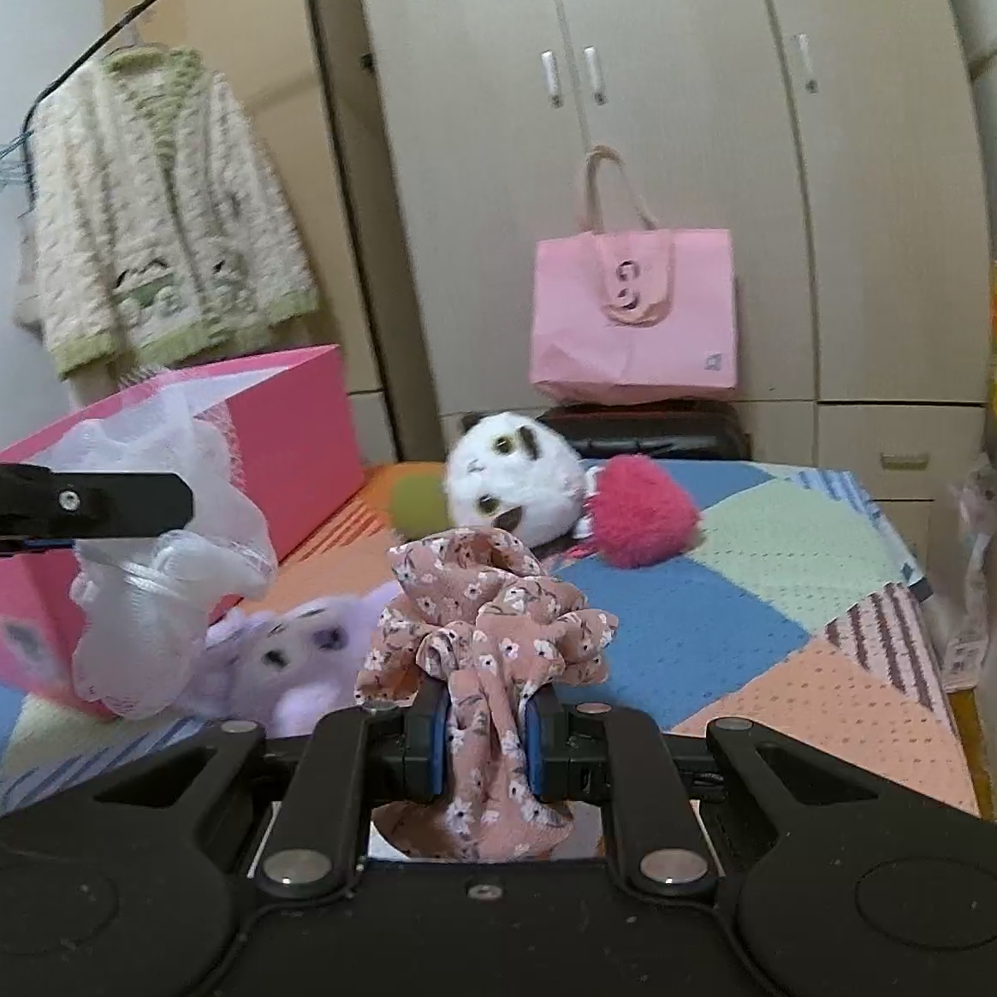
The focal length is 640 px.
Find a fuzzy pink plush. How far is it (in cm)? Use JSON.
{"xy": [635, 511], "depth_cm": 31.3}
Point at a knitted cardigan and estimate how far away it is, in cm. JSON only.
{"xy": [160, 211], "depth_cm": 92.9}
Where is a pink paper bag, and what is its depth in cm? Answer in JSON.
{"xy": [631, 314], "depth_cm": 91.1}
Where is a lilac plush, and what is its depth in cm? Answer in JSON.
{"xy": [297, 656], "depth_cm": 23.4}
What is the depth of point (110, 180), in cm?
84.2
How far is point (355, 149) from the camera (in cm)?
116.6
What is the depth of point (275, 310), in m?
1.155
